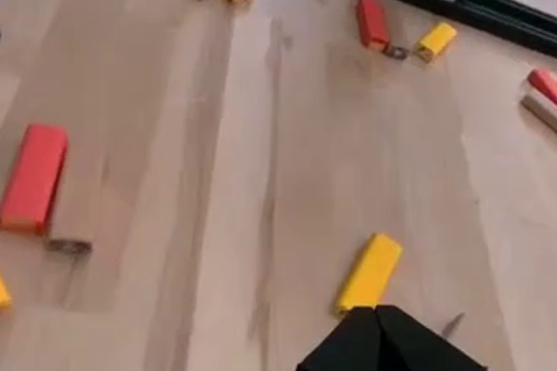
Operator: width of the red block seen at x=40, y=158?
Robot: About 2.6 centimeters.
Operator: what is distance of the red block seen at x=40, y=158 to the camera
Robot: About 32.4 centimeters.
